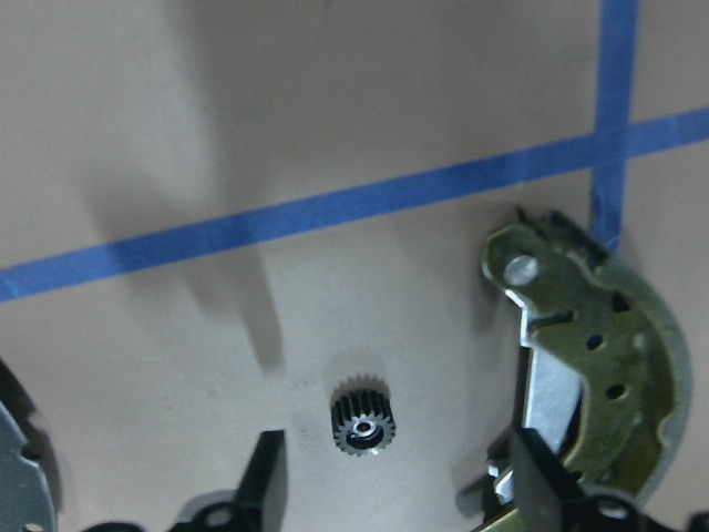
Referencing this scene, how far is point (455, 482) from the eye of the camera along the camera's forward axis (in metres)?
0.211

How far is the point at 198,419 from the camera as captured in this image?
0.175 meters

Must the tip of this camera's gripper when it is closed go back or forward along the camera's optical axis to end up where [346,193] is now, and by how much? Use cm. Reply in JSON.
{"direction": "back", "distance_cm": 1.9}

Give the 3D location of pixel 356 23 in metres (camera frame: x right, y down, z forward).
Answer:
(0.000, -0.057, 0.119)

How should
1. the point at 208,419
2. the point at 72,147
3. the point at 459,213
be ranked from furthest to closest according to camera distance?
the point at 208,419 → the point at 459,213 → the point at 72,147

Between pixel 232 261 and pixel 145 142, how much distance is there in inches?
1.53

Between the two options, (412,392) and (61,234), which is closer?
(61,234)

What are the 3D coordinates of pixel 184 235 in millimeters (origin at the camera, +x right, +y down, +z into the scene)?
(-47, -9, 140)

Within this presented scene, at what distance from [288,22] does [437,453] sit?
160 millimetres

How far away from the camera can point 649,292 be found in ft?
0.439

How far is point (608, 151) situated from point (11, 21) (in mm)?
151

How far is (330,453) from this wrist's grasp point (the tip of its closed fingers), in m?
0.041

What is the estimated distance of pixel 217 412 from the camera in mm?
174

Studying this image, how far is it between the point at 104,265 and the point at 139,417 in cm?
5.8

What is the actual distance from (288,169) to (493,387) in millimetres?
110

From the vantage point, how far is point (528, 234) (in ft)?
0.445

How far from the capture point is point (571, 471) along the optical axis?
0.627ft

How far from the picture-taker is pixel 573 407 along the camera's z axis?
0.587ft

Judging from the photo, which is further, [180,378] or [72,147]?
[180,378]

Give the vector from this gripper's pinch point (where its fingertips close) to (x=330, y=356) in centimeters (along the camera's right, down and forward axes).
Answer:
(-2.1, -2.8, 0.9)

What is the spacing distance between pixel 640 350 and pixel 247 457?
0.139m

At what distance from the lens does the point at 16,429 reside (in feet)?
0.507

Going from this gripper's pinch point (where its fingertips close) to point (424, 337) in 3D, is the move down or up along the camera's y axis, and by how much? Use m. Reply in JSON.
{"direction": "up", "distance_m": 0.034}

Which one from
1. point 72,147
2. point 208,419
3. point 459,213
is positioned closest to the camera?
point 72,147

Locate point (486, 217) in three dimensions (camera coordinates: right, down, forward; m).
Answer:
(0.038, -0.015, 0.151)

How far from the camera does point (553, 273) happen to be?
0.142 metres

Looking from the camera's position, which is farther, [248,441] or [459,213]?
[248,441]
